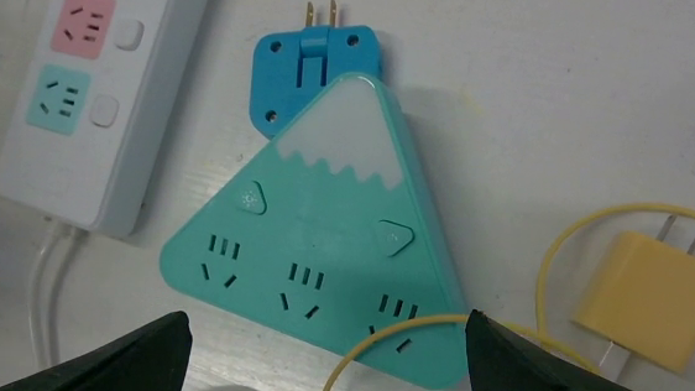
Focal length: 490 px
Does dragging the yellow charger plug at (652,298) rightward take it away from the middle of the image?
yes
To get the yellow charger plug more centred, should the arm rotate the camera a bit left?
no
